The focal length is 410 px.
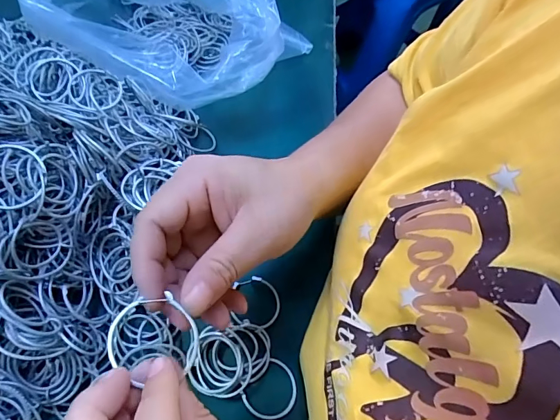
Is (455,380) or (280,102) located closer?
(455,380)

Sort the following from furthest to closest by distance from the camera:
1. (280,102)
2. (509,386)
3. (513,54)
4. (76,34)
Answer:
(280,102), (76,34), (513,54), (509,386)

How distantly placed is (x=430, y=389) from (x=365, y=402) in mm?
31

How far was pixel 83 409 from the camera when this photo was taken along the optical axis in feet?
0.46

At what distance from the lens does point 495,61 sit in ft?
0.62

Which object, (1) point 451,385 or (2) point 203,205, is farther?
(2) point 203,205

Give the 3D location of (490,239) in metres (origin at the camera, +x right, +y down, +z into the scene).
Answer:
(0.084, 0.012, 0.179)

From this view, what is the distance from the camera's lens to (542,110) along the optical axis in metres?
0.17

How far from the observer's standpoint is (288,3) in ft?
1.62

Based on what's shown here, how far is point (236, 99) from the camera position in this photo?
0.39 meters

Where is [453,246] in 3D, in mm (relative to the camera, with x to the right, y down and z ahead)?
(75, 16, 192)

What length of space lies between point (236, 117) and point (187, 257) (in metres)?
0.21

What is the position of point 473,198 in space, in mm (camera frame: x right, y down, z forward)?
(82, -5, 191)

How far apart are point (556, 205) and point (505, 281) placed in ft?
0.10

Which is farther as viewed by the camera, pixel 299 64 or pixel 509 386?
pixel 299 64

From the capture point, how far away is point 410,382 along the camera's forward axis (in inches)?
7.22

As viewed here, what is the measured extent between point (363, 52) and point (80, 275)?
3.074ft

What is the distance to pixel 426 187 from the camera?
20.9cm

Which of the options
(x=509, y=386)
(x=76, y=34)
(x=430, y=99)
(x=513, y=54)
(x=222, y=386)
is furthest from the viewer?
(x=76, y=34)

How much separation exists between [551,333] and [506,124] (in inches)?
3.22

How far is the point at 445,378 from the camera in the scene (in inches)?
6.83

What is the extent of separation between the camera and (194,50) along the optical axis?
416 millimetres

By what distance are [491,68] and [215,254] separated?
0.15m
